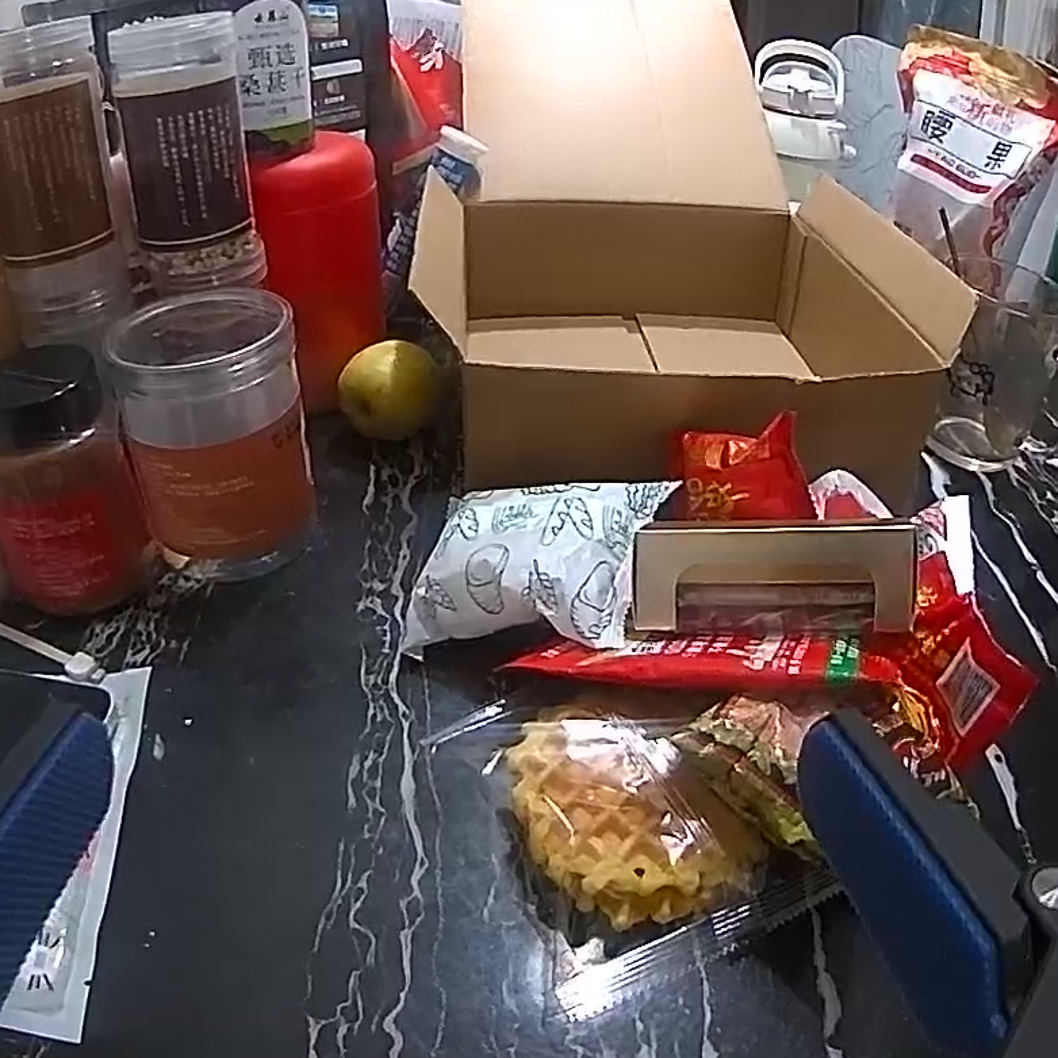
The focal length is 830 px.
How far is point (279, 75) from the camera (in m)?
0.376
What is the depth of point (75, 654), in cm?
32.8
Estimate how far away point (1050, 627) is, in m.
0.315
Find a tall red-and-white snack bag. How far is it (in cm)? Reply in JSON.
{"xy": [980, 137], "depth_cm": 47.9}
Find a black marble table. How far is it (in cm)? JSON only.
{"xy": [290, 908], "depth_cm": 23.7}
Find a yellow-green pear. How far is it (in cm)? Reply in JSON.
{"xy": [387, 390], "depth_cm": 42.9}
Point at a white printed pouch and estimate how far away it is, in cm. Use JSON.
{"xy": [533, 563], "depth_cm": 30.0}
